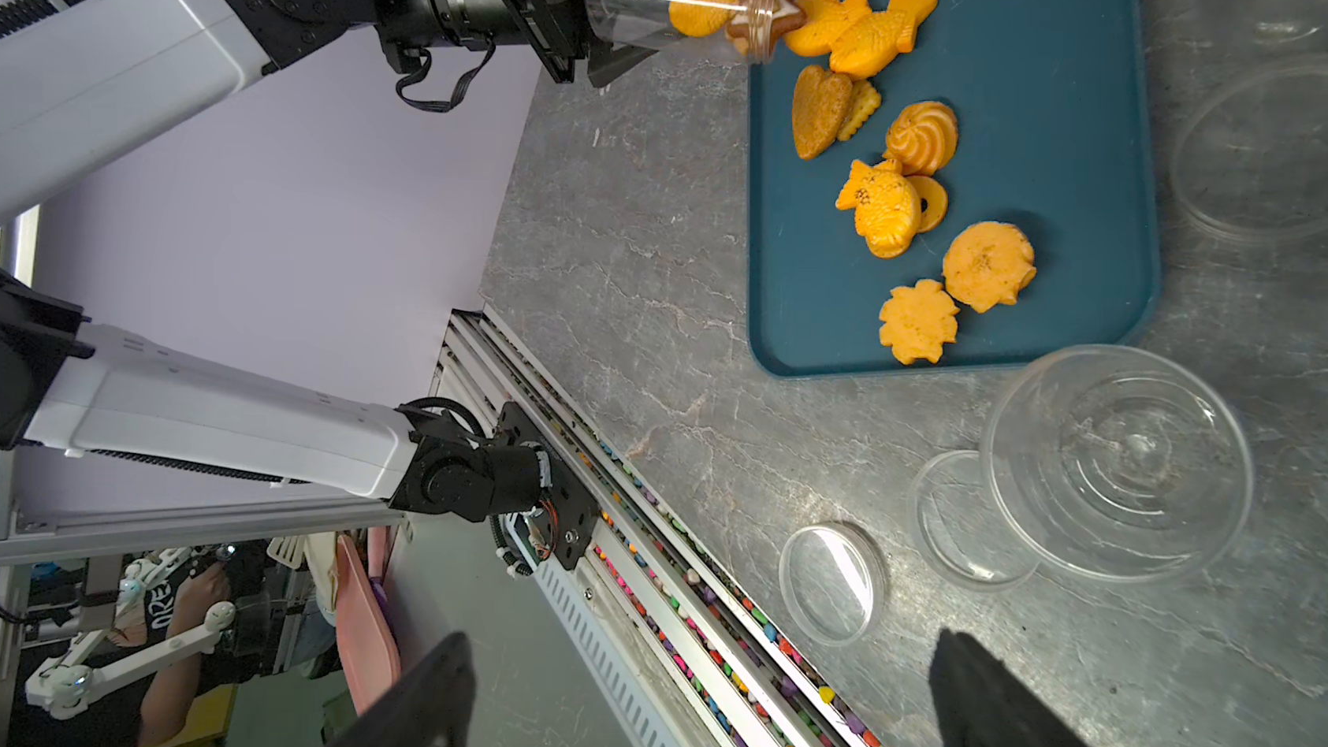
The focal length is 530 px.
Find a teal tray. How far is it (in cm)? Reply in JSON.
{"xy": [1047, 111], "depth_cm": 26.8}
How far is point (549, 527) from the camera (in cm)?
52.5
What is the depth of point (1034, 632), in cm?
25.6
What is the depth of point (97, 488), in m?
0.576
